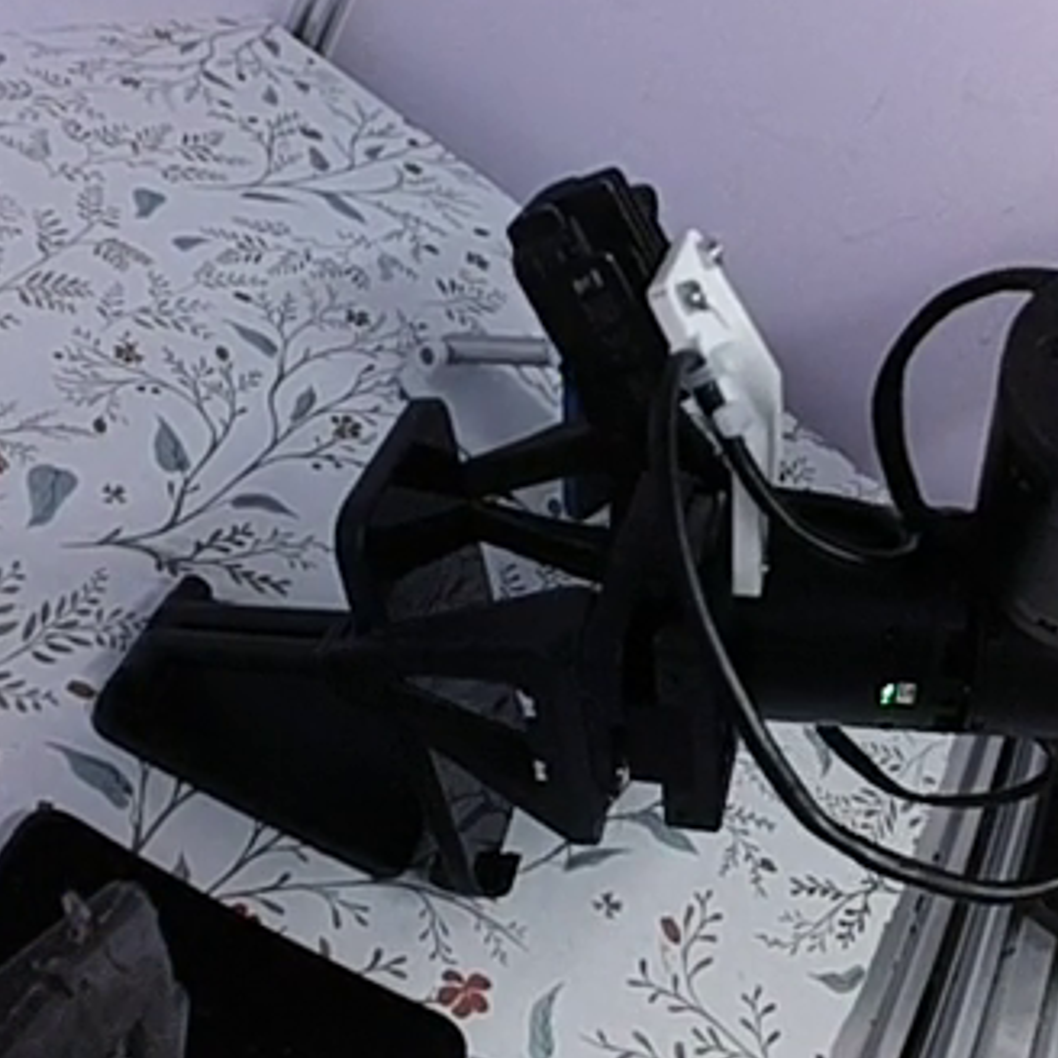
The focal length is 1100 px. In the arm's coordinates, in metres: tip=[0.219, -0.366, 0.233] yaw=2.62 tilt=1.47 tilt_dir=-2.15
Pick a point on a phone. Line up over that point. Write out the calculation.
Phone: at (266, 727)
Going straight down, the gripper lands: below the picture
Offset right in the picture ≈ -0.020 m
Offset up in the picture ≈ 0.175 m
Picture right, in the arm's axes = (cos(yaw), sin(yaw)) = (cos(2.62), sin(2.62)) = (-0.867, 0.498)
Picture up, in the arm's axes = (-sin(yaw), cos(yaw)) = (-0.498, -0.867)
Move = offset right × picture right + offset up × picture up = -0.020 × (-0.867, 0.498) + 0.175 × (-0.498, -0.867) = (-0.070, -0.162) m
New position = tip + move = (0.219, -0.366) + (-0.070, -0.162) = (0.149, -0.528) m
Length of the move = √((-0.070)² + (-0.162)²) = 0.176 m
Lined up before moving (within 0.02 m)? 0.176 ≥ 0.02, so no
